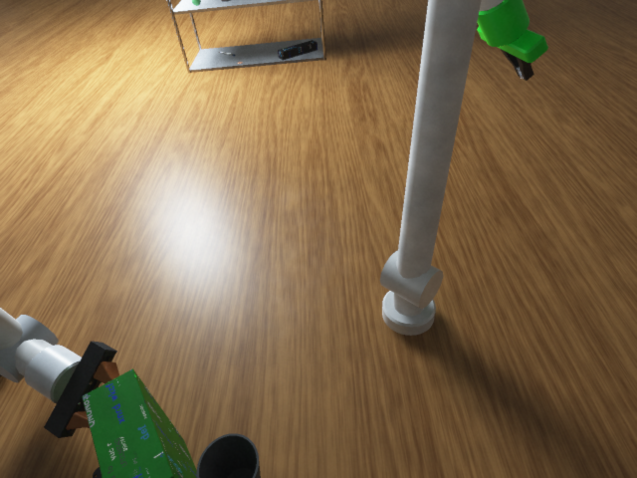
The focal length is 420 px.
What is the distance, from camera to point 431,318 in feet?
2.627

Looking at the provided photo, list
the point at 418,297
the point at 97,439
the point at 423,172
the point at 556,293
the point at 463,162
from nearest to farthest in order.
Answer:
the point at 97,439
the point at 423,172
the point at 418,297
the point at 556,293
the point at 463,162

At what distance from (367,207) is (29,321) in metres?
0.776

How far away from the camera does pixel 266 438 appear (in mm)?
691

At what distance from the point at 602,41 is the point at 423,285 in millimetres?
1806

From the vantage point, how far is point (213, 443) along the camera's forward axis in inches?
23.70

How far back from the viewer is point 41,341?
72.2cm

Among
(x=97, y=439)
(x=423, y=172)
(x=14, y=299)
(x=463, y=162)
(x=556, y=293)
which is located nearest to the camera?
(x=97, y=439)

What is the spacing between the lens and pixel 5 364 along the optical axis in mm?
683

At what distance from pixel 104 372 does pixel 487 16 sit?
819 mm

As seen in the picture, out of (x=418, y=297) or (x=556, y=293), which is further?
(x=556, y=293)

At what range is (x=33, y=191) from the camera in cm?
131.8

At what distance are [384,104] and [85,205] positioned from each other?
1069mm

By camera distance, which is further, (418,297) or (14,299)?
(14,299)

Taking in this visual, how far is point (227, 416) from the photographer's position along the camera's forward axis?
2.376ft

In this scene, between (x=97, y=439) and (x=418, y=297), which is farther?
(x=418, y=297)

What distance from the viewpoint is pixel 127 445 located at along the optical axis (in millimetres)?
474

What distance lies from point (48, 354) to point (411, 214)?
2.061ft

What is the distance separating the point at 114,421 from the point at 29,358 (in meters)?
0.301

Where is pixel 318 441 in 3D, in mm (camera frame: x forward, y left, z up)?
(680, -1, -328)

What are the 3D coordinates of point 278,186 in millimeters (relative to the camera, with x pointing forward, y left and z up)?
(1225, 117, 152)

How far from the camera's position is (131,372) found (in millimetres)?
544

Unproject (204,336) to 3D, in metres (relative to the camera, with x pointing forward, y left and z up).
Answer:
(0.854, 0.232, -0.197)
